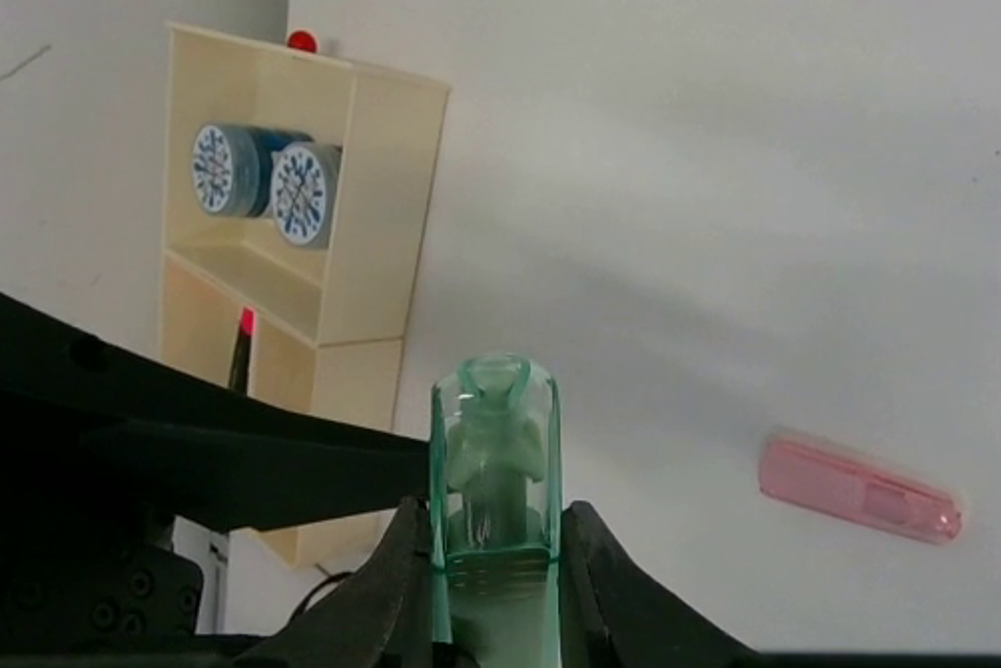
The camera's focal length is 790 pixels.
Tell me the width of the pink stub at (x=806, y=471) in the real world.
Around 2.7 cm, I'd say.

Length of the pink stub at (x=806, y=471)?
I'd put the pink stub at (x=806, y=471) at 8.4 cm.

